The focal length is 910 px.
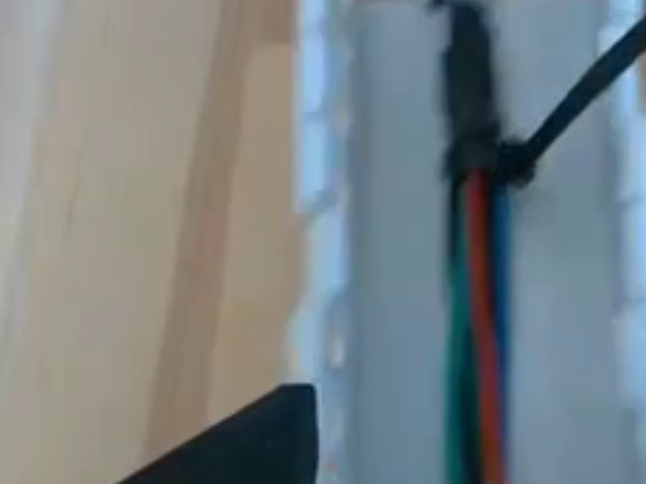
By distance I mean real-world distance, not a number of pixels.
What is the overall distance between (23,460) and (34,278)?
0.04 m

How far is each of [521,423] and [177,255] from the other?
0.08 metres

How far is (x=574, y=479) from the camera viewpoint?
0.16 meters

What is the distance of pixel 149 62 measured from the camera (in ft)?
0.68

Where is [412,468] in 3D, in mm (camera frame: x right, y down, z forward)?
(17, 41, 164)

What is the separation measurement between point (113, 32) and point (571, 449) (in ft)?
0.44

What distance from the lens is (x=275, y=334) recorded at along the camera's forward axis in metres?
0.18

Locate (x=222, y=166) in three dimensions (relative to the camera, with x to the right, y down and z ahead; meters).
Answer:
(-0.020, -0.016, 0.194)

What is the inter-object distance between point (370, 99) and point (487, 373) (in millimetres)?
64

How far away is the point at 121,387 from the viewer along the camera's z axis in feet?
0.60

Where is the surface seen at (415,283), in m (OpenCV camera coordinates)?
(0.018, 0.008, 0.175)

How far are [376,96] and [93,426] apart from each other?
0.09 m

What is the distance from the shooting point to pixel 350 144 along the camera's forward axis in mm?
189

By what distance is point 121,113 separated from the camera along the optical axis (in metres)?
0.20

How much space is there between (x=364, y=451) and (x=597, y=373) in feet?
0.15

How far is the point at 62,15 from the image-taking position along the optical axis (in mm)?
216

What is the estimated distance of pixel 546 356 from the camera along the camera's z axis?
165 mm

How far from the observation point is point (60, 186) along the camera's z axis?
20.1 cm

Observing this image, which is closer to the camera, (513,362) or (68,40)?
(513,362)
